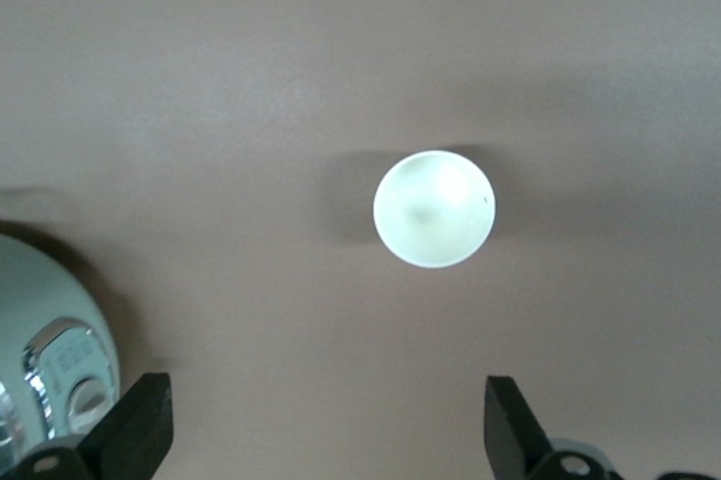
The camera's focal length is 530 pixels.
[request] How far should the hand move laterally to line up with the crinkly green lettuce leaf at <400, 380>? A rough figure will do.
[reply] I can't spot any crinkly green lettuce leaf.
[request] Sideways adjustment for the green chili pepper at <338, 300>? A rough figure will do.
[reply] I don't see any green chili pepper in this image.
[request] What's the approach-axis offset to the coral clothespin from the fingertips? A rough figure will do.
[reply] This image doesn't seem to have a coral clothespin in it.
[request] How far must you still advance to be level with the rice cooker? A rough figure will do.
[reply] The rice cooker lies ahead of the gripper tips, along the gripper axis, by 0.18 m.
